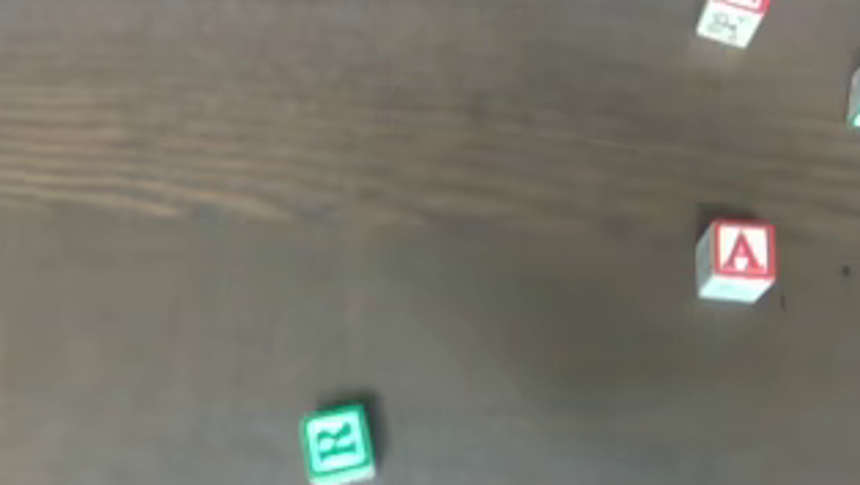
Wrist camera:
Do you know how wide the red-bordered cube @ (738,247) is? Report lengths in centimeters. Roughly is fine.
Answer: Approximately 4 centimeters.
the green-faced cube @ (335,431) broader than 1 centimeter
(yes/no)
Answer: Yes.
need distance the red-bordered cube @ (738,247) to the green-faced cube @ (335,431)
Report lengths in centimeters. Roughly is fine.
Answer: Best guess: 21 centimeters.
